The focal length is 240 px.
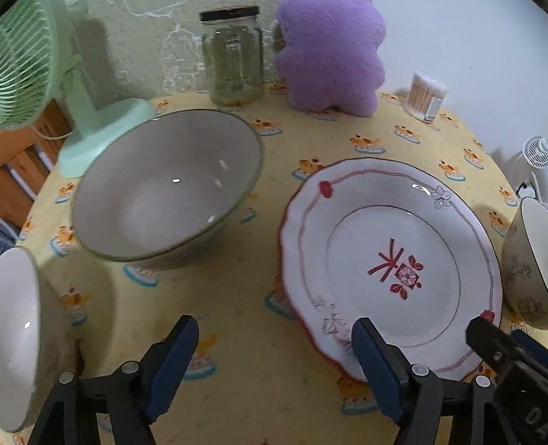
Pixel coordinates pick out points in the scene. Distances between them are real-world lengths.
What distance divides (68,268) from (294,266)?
0.667 ft

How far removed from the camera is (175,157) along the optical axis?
0.561ft

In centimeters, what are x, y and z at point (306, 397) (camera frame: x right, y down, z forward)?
(2.0, 10.2, 11.4)

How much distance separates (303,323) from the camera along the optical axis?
0.365 ft

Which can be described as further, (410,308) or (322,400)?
(410,308)

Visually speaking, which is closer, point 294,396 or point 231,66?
point 294,396

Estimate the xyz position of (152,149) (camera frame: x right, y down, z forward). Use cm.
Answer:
(-9.2, -5.9, 16.4)

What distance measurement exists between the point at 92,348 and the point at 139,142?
0.160 metres

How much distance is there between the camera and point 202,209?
6.69 inches

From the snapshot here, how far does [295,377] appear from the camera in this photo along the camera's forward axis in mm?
122

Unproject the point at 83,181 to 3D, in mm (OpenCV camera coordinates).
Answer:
(-129, -33, 127)

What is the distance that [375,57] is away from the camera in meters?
0.228

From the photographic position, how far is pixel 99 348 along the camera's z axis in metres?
0.125

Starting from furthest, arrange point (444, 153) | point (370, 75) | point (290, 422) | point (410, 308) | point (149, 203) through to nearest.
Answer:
1. point (444, 153)
2. point (370, 75)
3. point (149, 203)
4. point (410, 308)
5. point (290, 422)

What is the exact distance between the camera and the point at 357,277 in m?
0.154

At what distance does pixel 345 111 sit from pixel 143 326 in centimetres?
32.1

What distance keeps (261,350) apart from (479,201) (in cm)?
28.5

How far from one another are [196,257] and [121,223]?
6.2 centimetres

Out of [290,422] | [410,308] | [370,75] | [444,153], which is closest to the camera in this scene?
[290,422]

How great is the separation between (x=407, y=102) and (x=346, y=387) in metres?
0.391

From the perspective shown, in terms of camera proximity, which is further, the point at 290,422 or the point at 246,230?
the point at 246,230

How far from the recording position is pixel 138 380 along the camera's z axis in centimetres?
5.8

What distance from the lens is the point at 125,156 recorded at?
15.4 cm
